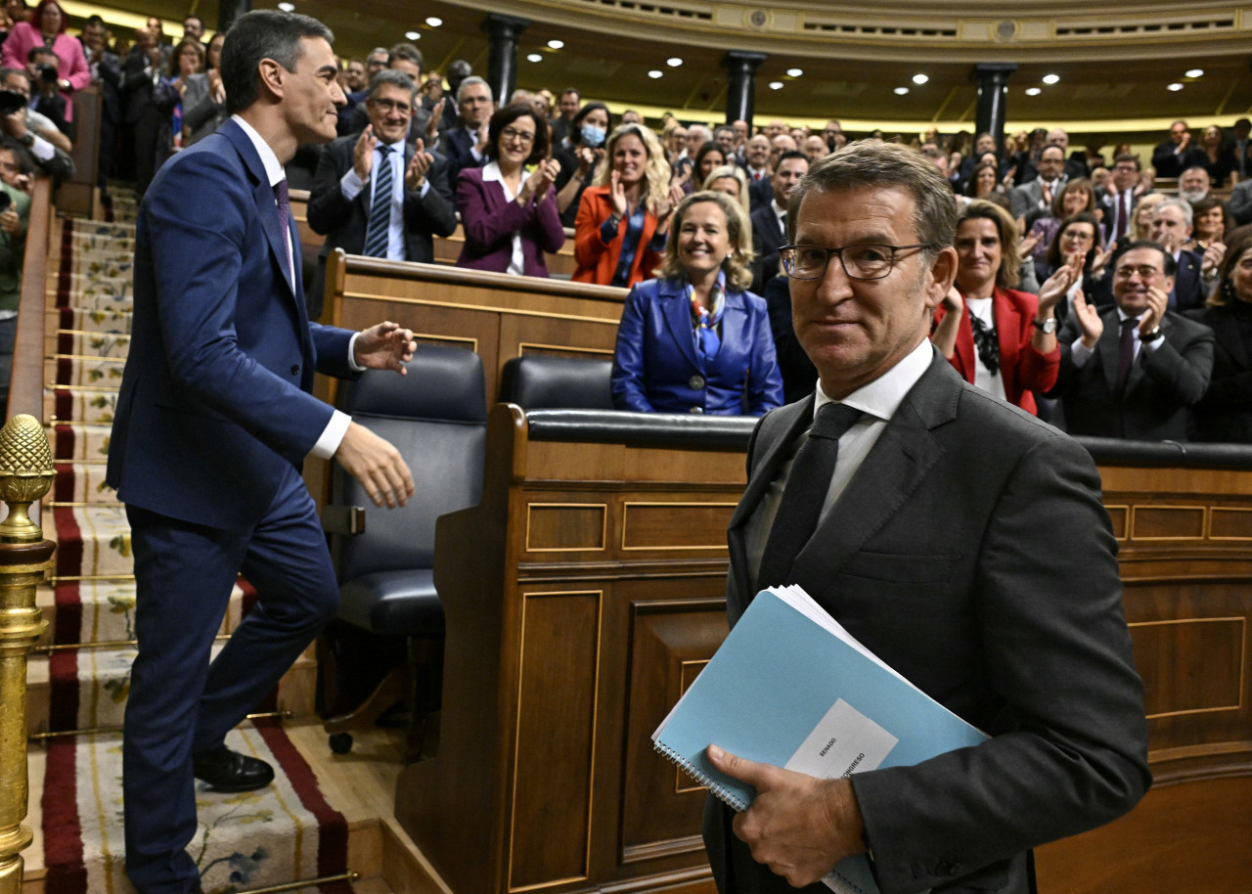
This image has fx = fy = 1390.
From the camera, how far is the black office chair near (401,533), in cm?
340.8 cm

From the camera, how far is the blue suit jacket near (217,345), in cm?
232.9 cm

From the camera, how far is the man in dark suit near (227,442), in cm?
246.5 cm

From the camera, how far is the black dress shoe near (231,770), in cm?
288.5 cm

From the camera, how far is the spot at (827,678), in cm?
160.2 cm

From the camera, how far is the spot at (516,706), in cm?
242.7 cm

